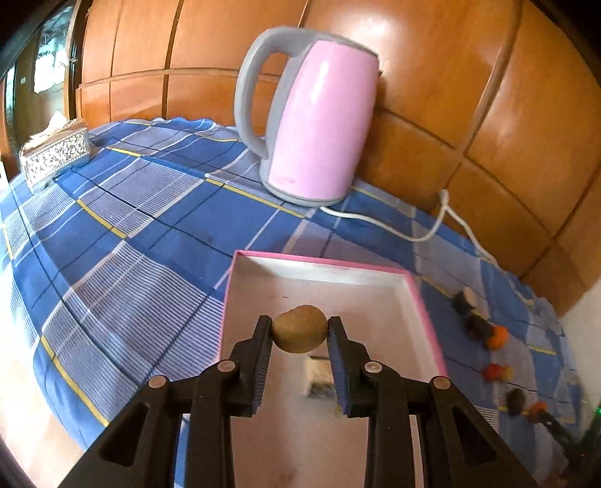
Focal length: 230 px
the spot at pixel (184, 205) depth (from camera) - 0.27 m
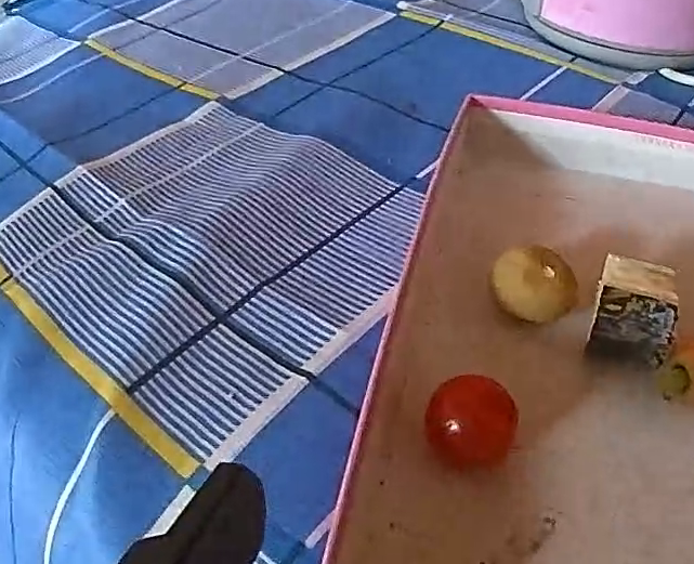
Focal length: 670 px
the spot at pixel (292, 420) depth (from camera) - 0.20 m
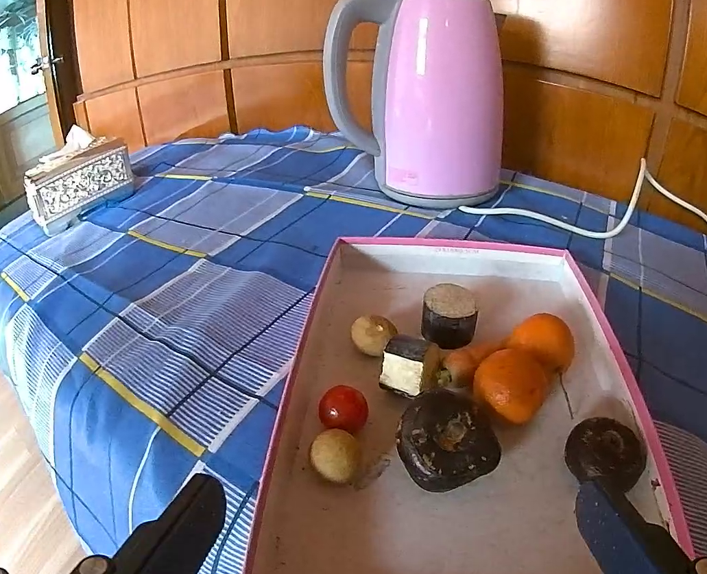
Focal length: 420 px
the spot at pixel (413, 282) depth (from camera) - 0.32 m
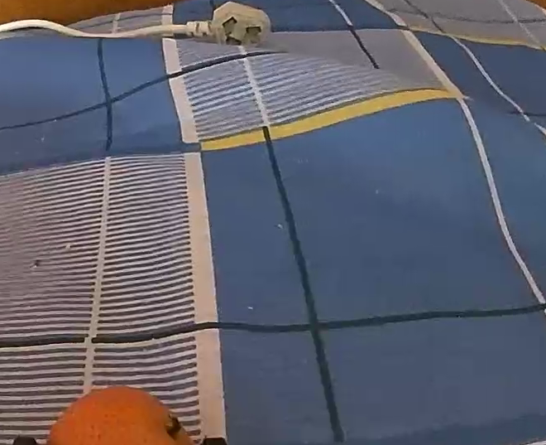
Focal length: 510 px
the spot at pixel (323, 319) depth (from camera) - 0.17 m
